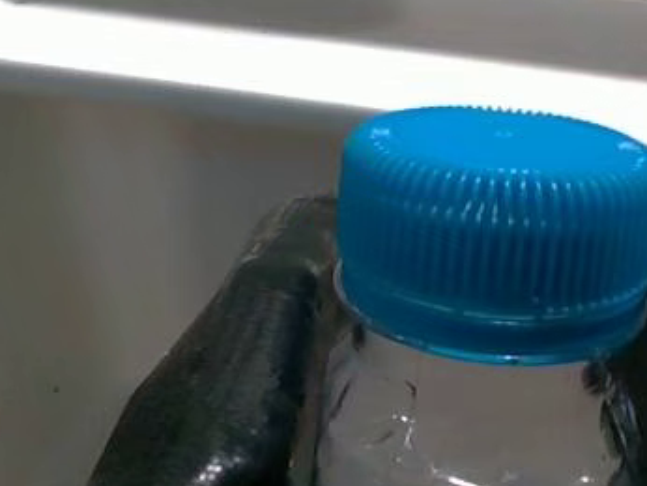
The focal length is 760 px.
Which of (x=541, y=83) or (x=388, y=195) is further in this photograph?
(x=541, y=83)

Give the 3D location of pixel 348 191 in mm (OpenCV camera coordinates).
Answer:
(2, -5, 70)

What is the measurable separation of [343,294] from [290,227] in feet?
0.041

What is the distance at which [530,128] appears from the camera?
73mm

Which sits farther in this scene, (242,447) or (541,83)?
(541,83)

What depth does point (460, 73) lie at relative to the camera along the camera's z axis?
19.9 cm

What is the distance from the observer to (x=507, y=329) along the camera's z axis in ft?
0.205

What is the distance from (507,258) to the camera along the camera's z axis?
6.0 centimetres

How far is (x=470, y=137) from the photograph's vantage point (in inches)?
2.78

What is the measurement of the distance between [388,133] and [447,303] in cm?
1.9

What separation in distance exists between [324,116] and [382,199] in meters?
0.123

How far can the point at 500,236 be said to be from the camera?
60 mm

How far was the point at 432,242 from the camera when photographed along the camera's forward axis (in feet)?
0.205

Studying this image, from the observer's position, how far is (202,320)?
70 millimetres

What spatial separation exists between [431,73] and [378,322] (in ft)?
0.468

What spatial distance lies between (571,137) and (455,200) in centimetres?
1.8

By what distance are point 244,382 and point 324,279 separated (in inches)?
0.58

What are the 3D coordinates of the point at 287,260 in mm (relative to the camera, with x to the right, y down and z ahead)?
(-3, 2, 75)

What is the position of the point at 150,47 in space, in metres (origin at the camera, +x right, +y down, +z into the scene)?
(-0.046, -0.053, 0.207)

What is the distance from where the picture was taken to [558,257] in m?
0.060
